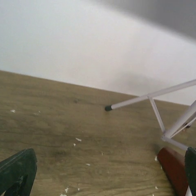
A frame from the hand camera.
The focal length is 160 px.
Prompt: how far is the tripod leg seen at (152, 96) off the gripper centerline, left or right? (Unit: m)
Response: right by 0.120

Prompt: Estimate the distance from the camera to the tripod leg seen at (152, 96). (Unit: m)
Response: 0.446

